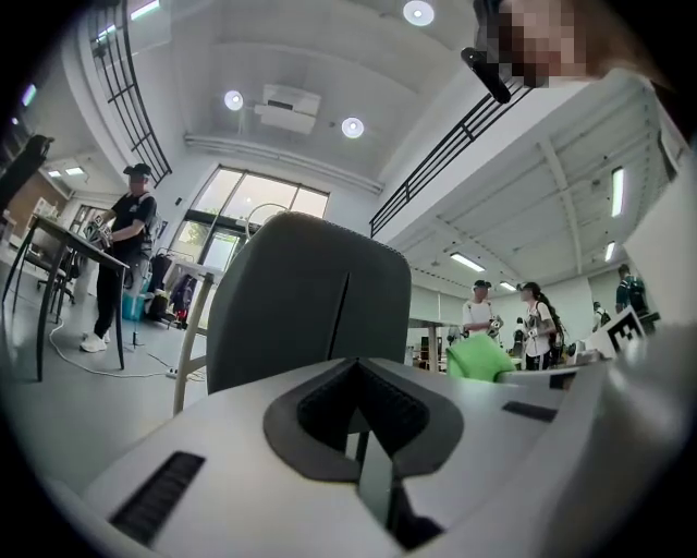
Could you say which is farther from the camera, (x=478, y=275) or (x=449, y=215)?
(x=478, y=275)

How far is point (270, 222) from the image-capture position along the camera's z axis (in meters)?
0.245

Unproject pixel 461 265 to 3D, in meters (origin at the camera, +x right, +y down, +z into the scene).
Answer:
(3.104, -0.332, 4.112)

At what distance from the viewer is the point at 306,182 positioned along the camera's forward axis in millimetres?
4532

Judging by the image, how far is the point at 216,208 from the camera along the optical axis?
3444 mm

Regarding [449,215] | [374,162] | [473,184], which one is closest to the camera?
[473,184]

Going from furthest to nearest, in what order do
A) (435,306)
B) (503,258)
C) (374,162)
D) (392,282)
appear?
(435,306), (374,162), (503,258), (392,282)

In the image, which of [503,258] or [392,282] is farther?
[503,258]

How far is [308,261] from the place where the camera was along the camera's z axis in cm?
26.0

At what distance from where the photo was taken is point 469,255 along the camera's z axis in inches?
137.75

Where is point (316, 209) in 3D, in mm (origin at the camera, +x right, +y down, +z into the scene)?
(-994, -1968, 4551)

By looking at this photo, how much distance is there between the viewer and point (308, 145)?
4.181m

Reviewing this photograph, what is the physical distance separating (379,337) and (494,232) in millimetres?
3737

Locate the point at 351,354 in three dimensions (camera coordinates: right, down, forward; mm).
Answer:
(1, 140, 281)

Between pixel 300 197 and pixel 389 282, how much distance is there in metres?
5.037

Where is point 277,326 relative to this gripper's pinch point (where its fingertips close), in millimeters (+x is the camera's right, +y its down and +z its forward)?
(-120, 22, 123)

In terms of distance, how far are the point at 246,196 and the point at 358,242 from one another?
16.790 feet

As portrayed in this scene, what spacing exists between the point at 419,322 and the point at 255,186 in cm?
540.3

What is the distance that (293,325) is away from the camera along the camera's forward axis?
243mm

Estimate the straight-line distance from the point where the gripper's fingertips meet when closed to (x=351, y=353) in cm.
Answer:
19.1

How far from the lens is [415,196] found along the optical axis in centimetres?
260.5

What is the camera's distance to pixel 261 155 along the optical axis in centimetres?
371.3

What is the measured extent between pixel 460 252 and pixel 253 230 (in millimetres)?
5025

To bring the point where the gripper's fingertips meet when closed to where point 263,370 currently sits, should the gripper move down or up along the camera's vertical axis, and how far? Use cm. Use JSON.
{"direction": "down", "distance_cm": 9.1}

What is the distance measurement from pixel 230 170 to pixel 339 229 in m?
6.042

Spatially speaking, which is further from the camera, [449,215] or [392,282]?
[449,215]

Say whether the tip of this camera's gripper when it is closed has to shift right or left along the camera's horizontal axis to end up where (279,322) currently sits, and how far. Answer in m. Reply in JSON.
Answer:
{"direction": "left", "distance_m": 0.116}
